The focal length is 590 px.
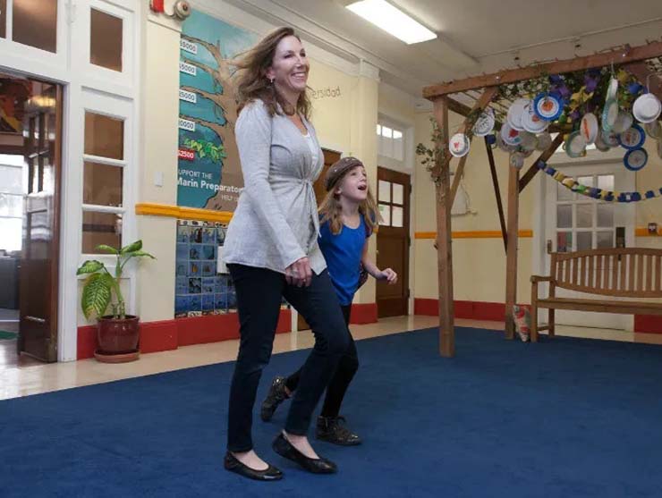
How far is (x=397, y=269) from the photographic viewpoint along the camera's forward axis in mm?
7715

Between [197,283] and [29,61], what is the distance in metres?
2.05

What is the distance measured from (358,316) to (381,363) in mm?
2505

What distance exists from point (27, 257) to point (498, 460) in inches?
146

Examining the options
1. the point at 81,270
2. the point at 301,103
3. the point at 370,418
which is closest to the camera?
the point at 301,103

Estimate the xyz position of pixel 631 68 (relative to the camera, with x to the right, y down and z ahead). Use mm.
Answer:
(1986, -1196, 3875)

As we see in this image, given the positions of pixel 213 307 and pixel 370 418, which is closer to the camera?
pixel 370 418

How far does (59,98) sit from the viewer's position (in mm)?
4031

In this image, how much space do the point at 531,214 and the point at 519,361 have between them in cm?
324

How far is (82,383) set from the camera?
3.34 m

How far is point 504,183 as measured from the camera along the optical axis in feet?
24.1

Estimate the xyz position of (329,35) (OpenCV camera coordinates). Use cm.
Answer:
(-1, -219, 601)

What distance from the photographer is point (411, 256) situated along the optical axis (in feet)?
26.1

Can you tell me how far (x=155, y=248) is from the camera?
4477mm

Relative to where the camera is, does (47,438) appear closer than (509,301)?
Yes

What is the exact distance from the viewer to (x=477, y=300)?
24.7 ft

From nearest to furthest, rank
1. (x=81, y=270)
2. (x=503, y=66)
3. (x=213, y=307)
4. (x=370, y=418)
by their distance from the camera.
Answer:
(x=370, y=418), (x=81, y=270), (x=213, y=307), (x=503, y=66)

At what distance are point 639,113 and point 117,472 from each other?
3.60 meters

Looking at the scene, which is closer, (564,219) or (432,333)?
(432,333)

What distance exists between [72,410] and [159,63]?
2792 millimetres

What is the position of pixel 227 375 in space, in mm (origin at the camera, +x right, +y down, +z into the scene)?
(-631, 776, 3578)

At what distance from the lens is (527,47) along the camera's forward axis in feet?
20.5

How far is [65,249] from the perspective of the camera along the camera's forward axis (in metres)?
4.01
